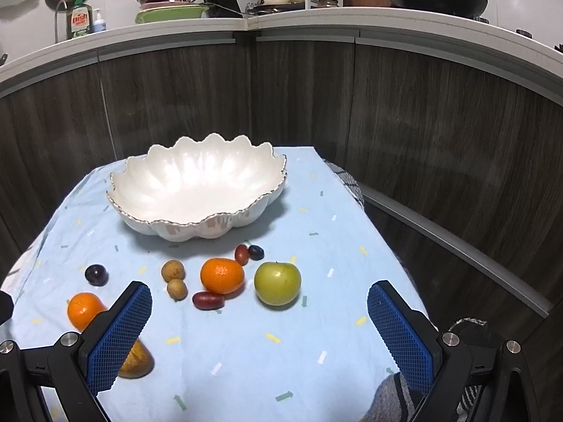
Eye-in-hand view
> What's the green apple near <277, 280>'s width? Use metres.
0.046 m
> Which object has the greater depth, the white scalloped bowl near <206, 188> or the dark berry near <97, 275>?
the white scalloped bowl
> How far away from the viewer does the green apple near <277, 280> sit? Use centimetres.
24.6 cm
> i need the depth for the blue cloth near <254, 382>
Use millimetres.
192 mm
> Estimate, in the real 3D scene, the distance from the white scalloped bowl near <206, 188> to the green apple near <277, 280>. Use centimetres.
26.5 cm
